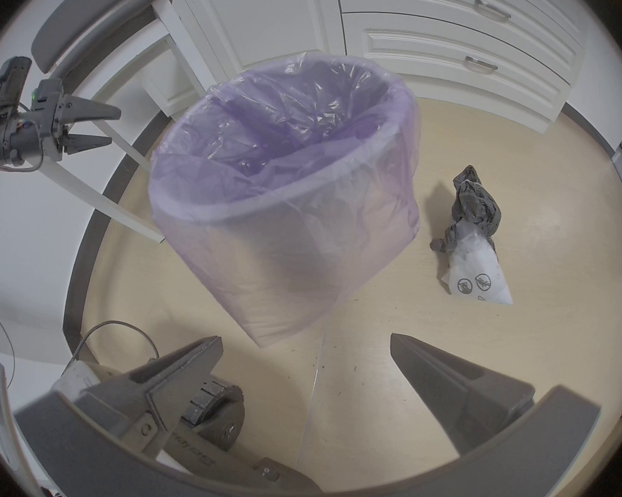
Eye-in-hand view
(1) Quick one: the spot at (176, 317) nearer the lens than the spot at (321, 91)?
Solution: Nope
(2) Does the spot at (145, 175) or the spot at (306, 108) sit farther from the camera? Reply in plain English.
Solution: Between the spot at (145, 175) and the spot at (306, 108), the one lying at greater depth is the spot at (145, 175).
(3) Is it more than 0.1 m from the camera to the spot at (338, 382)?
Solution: Yep
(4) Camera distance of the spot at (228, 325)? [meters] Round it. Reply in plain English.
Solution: The spot at (228, 325) appears at a camera distance of 0.31 m.
